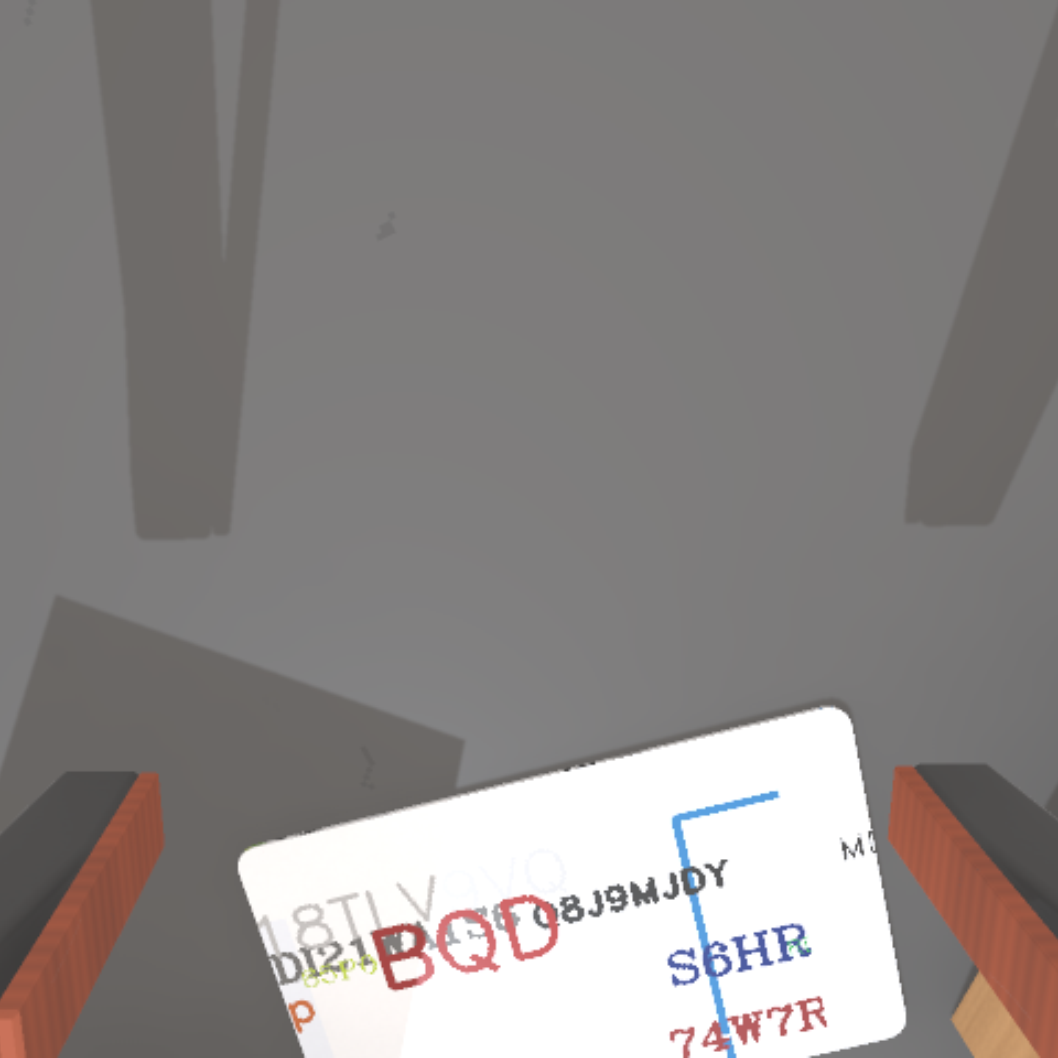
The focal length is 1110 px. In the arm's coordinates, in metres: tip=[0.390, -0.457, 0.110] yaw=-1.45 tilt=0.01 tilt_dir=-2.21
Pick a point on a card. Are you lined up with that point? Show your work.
Card: pixel (598, 911)
Going straight down, the gripper lands at: (518, 723)
Error right in the image ≈ 0.011 m
Error up in the image ≈ -0.028 m
Image right, in the arm's axes = (cos(yaw), sin(yaw)) = (cos(-1.45), sin(-1.45)) = (0.121, -0.993)
Image up, in the arm's axes = (-sin(yaw), cos(yaw)) = (0.993, 0.121)
Move = error right × image right + error up × image up = 0.011 × (0.121, -0.993) + (-0.028) × (0.993, 0.121) = (-0.026, -0.014) m
New position = tip + move = (0.390, -0.457) + (-0.026, -0.014) = (0.364, -0.471) m
Length of the move = √((-0.026)² + (-0.014)²) = 0.030 m
Lined up (within 0.02 m)? 0.030 ≥ 0.02, so no
